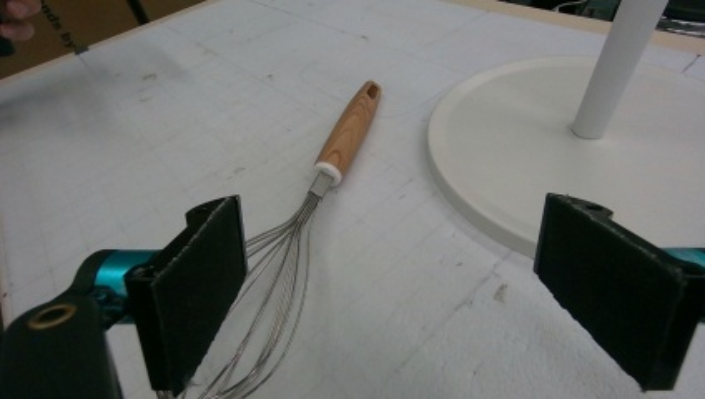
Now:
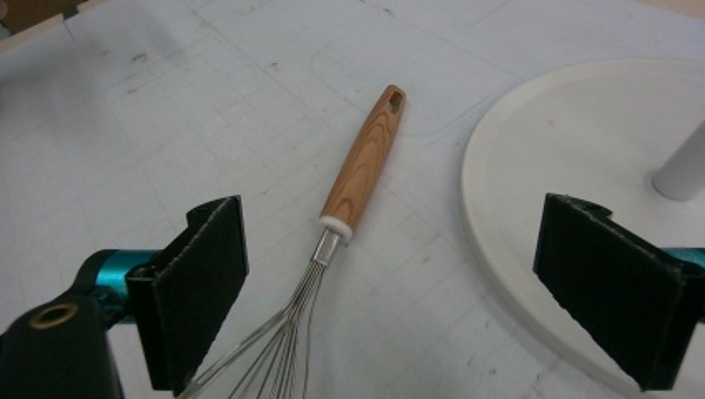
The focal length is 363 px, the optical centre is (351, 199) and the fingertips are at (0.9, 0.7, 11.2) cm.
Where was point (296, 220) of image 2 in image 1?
[293, 178]
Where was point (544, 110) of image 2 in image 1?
[488, 93]
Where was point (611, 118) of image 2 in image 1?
[539, 94]
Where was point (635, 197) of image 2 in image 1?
[561, 140]
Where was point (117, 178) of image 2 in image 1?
[132, 161]
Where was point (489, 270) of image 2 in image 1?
[453, 196]
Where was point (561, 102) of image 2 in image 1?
[501, 87]
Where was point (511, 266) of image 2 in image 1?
[472, 195]
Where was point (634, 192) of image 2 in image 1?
[561, 138]
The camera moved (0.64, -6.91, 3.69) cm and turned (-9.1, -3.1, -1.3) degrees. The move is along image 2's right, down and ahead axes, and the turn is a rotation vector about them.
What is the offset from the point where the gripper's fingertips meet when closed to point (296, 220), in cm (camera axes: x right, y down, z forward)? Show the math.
In image 1: (293, 178)
Lens distortion: small
Corrected for the turn = (293, 178) rotated by (9.1, 3.1, 1.3) degrees = (313, 118)
Disparity in y = 118 - 220 = -102 px
Pixels from centre = 118 - 199 = -81 px
Depth = (focal length * move down - pixels from centre * move ahead) / disparity = (363 * (-6.91) - (-81) * 3.69) / (-102) = (-2508.33 - (-298.89)) / (-102) = -2209.44 / (-102) = 21.7 cm
Right of the camera = (x - centre x) * depth / focal length = (296 - 351) * 21.7 / 363 = -3.3 cm
Down from the camera = (y - centre y) * depth / focal length = (220 - 199) * 21.7 / 363 = 1.3 cm
Offset = (right, down, depth) - fingertips = (-3.3, 1.3, 21.7) - (0.9, 0.7, 11.2) = (-4.2, 0.6, 10.5) cm
Between the fingers? no
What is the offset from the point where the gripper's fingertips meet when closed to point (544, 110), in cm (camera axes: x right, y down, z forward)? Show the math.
In image 1: (488, 93)
Lens distortion: small
Corrected for the turn = (488, 93) rotated by (9.1, 3.1, 1.3) degrees = (524, 27)
Disparity in y = 27 - 110 = -83 px
Pixels from centre = 27 - 199 = -172 px
Depth = (focal length * move down - pixels from centre * move ahead) / disparity = (363 * (-6.91) - (-172) * 3.69) / (-83) = (-2508.33 - (-634.68)) / (-83) = -1873.65 / (-83) = 22.6 cm
Right of the camera = (x - centre x) * depth / focal length = (544 - 351) * 22.6 / 363 = 12.0 cm
Down from the camera = (y - centre y) * depth / focal length = (110 - 199) * 22.6 / 363 = -5.5 cm
Offset = (right, down, depth) - fingertips = (12.0, -5.5, 22.6) - (0.9, 0.7, 11.2) = (11.1, -6.2, 11.4) cm
Between the fingers? no
